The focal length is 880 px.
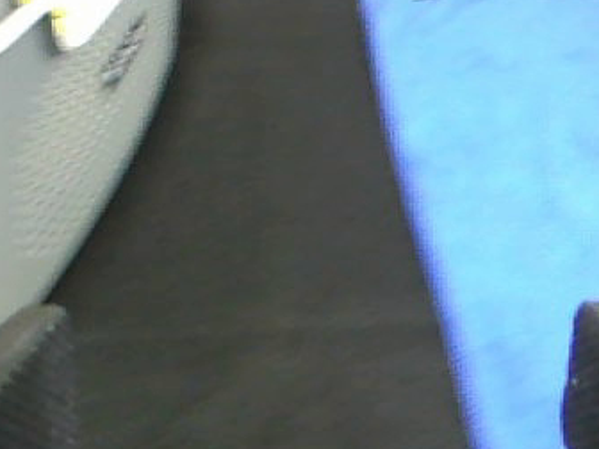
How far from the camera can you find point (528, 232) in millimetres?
524

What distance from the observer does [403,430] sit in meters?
0.428

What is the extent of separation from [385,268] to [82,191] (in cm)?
17.0

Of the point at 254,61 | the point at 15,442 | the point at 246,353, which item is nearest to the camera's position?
the point at 15,442

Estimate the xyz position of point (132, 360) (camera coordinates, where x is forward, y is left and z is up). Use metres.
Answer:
(0.437, 0.080, -0.065)

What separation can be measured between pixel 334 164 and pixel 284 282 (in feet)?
0.337

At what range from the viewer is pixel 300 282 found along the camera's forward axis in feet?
1.586

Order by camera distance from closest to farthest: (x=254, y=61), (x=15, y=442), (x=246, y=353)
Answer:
(x=15, y=442)
(x=246, y=353)
(x=254, y=61)

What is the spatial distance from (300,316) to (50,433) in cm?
35.5

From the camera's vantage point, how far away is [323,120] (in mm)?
582

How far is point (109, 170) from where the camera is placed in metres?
0.490

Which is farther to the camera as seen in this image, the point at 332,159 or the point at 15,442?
the point at 332,159

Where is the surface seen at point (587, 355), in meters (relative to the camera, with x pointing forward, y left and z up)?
(0.114, -0.037, -0.017)

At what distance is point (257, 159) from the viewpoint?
21.61 inches

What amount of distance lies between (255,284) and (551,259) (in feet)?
0.567

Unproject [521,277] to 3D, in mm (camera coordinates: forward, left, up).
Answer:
(500, -125, -29)

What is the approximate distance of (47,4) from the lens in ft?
1.119

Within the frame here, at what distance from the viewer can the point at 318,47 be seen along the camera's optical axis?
0.638 meters

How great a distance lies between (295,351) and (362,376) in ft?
0.118

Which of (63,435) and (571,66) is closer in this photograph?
(63,435)

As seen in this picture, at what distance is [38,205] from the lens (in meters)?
0.404

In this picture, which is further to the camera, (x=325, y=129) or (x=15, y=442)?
(x=325, y=129)

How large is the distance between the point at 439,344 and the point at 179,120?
223 mm
